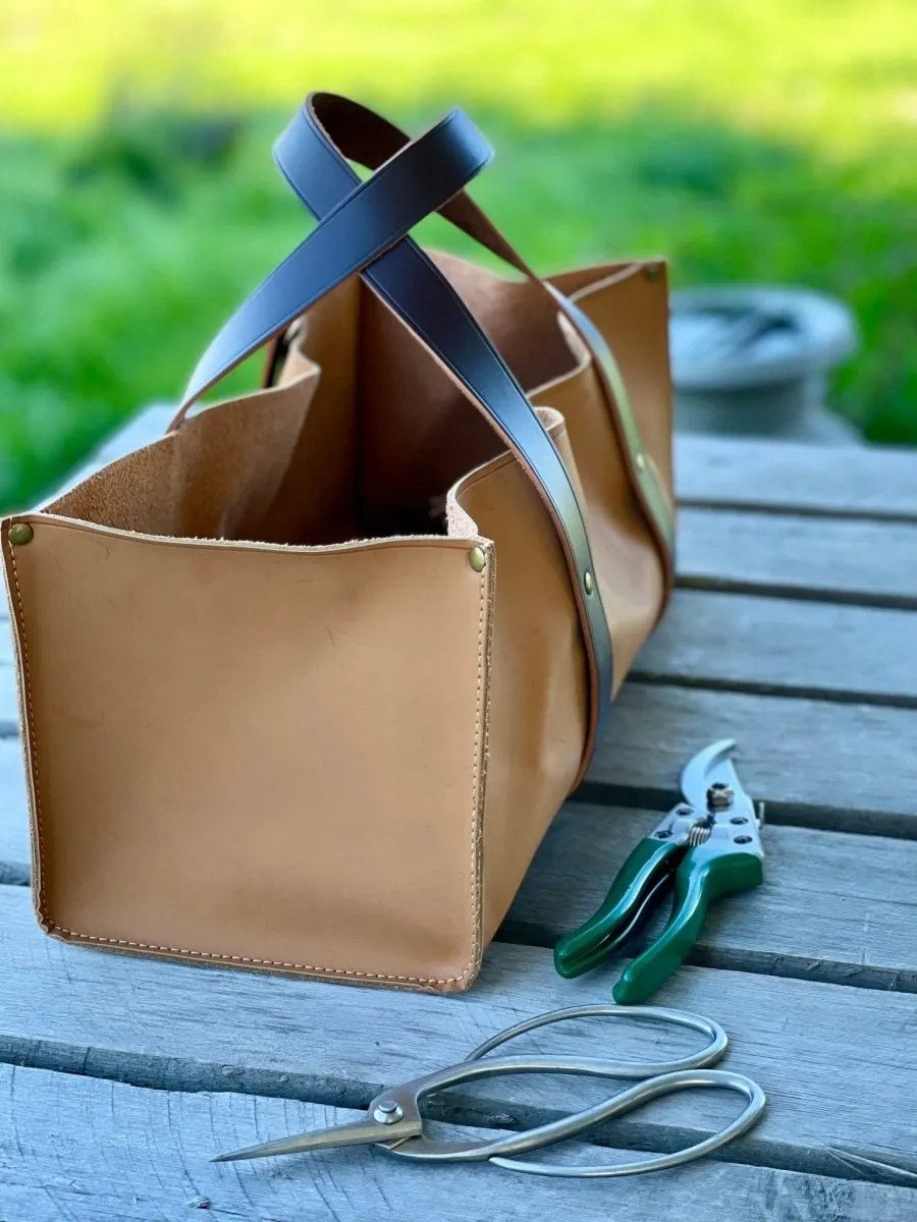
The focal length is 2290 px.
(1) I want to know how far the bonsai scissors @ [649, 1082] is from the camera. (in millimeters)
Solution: 792 millimeters
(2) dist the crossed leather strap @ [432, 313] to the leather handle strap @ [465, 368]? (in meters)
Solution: 0.024 meters
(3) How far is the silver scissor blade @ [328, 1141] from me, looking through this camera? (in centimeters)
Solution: 77.3 centimeters
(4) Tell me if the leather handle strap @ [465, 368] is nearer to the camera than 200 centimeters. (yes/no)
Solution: Yes
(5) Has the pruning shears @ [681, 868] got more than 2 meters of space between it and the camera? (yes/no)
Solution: No
